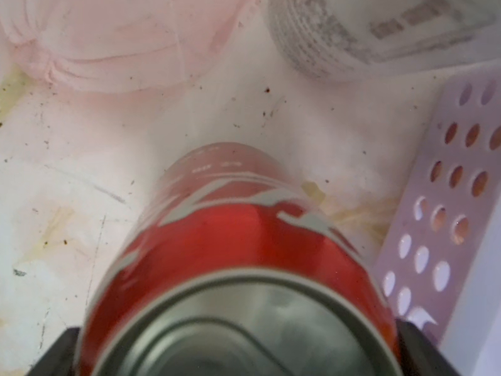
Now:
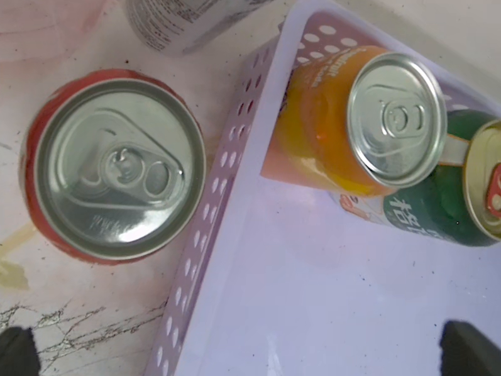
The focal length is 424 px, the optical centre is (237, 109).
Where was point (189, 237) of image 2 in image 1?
hidden
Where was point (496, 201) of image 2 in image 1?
out of view
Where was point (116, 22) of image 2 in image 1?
[255, 36]
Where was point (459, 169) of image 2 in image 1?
out of view
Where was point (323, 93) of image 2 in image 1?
out of view
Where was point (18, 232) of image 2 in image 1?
hidden
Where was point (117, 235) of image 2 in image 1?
out of view
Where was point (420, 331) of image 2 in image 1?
out of view
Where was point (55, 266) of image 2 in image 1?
hidden
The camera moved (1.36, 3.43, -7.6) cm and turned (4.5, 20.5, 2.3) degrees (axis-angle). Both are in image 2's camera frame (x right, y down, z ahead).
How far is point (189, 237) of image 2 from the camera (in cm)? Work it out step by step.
In image 1: hidden, so can't triangulate
Depth by eye: about 25.6 cm
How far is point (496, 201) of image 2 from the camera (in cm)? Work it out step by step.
In image 1: out of view, so can't triangulate
Depth by eye: about 20.4 cm
